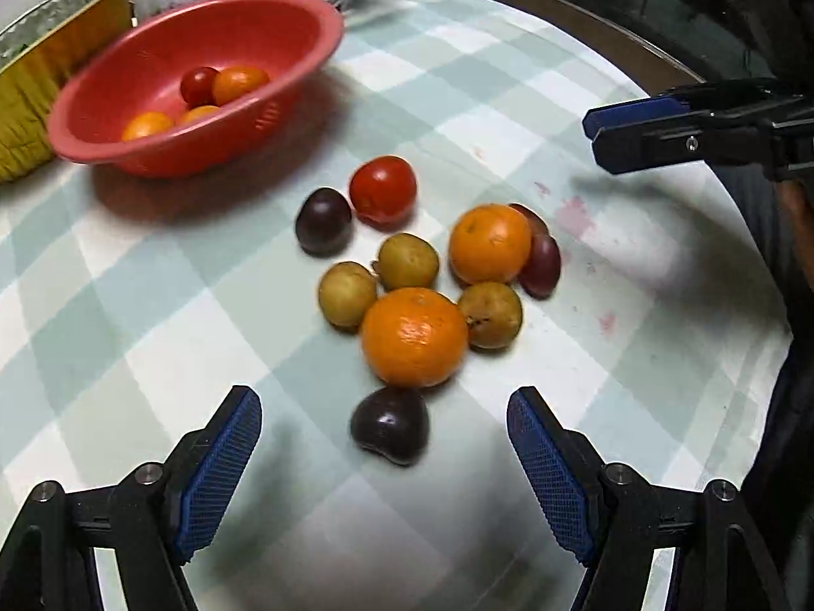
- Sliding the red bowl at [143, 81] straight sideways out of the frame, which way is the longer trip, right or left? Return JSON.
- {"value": "right"}
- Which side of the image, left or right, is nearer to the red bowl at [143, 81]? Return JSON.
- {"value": "left"}
